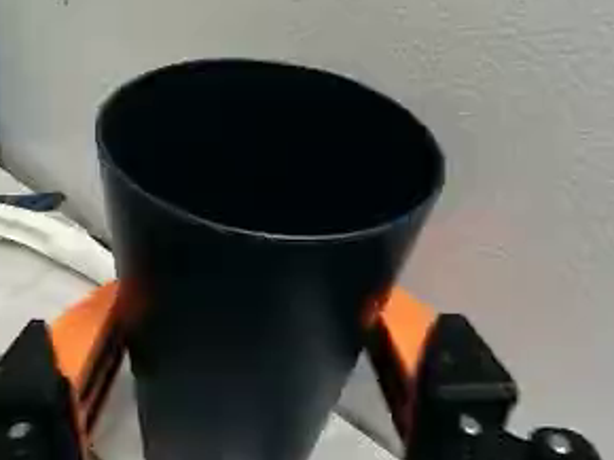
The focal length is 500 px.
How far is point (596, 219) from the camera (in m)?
0.150
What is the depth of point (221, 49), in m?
0.209
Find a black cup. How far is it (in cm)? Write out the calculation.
Position in the image: (272, 187)
Endpoints: (140, 417), (309, 68)
Apparent span = √((309 − 140)² + (417 − 68)²) = 388 px
True span ≈ 12.6 cm
Depth = focal length × true span ÷ apparent span = 500 × 12.6 ÷ 388 = 16.2 cm
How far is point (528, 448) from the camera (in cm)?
11.9
